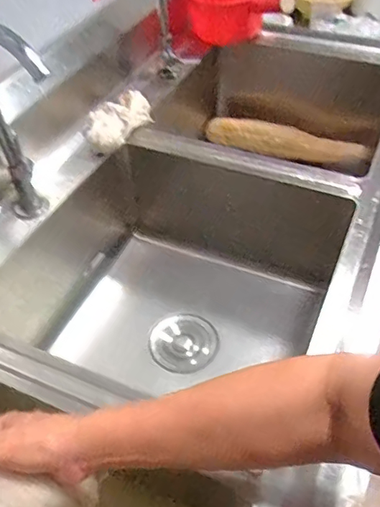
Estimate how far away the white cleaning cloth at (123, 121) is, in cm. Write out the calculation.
Edge pixels: (88, 142), (146, 98)
True size ≈ 12.5 cm
Size in the image = √((146 - 88)² + (142 - 98)²) = 73 px
Focal length ≈ 490 px
Depth = focal length × true size / size in the image = 490 × 12.5 / 73 = 83.9 cm
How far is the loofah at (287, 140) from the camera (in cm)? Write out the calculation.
Edge pixels: (206, 127), (369, 158)
True size ≈ 40.2 cm
Size in the image = √((369 - 206)² + (158 - 127)²) = 166 px
Depth = focal length × true size / size in the image = 490 × 40.2 / 166 = 118.7 cm
